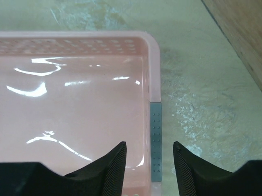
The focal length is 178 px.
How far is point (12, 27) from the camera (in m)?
0.232
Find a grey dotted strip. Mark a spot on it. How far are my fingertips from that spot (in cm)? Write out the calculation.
Where the fingertips would meet: pixel (150, 144), depth ≈ 14.6 cm
Grey dotted strip: pixel (155, 141), depth ≈ 16.5 cm
Ahead = object depth - fingertip depth = 16.5 - 14.6 = 1.9 cm
Right of the fingertips ≈ 0.5 cm
Down from the fingertips ≈ 0.2 cm
Distance = √(ahead² + right² + down²) = √(1.9² + 0.5² + 0.2²) = 2.0 cm
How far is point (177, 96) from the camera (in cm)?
25.2
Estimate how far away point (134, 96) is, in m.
0.247
